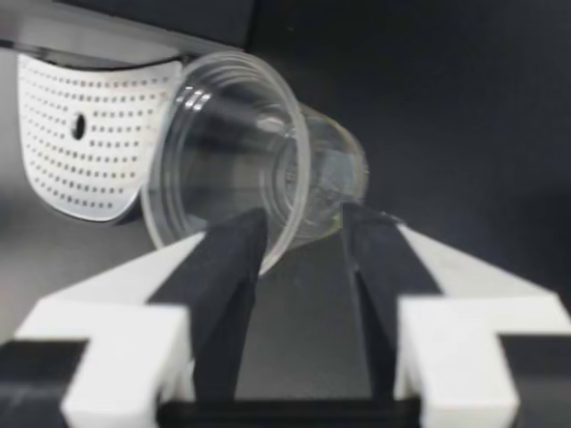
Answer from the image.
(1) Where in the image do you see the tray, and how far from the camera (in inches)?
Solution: <81, 170>, 14.0 inches
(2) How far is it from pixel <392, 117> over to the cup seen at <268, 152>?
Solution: ~2.3 inches
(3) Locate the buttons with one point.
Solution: I can't see the buttons here.
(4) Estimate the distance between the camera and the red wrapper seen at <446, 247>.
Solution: I don't see the red wrapper anywhere in the frame.
